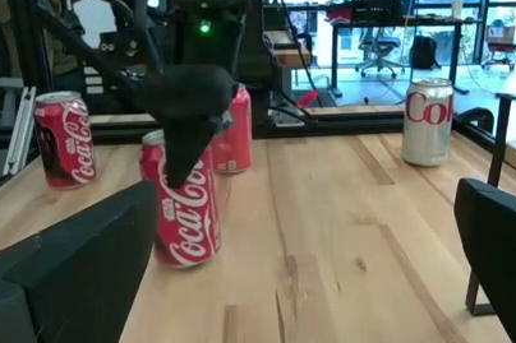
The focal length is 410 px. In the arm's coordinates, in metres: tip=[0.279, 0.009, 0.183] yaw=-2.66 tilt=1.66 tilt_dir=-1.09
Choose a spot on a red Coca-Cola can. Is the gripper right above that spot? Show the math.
Red Coca-Cola can: at (188, 231)
Where the gripper would land: below the image
Offset right in the image ≈ -0.098 m
Offset up in the image ≈ 0.246 m
Image right, in the arm's axes = (cos(yaw), sin(yaw)) = (cos(-2.66), sin(-2.66)) = (-0.886, -0.463)
Image up, in the arm's axes = (-sin(yaw), cos(yaw)) = (0.463, -0.886)
Move = offset right × image right + offset up × image up = -0.098 × (-0.886, -0.463) + 0.246 × (0.463, -0.886) = (0.201, -0.173) m
New position = tip + move = (0.279, 0.009) + (0.201, -0.173) = (0.480, -0.164) m
Length of the move = √(0.201² + (-0.173)²) = 0.265 m
Lined up (within 0.02 m)? 0.265 ≥ 0.02, so no
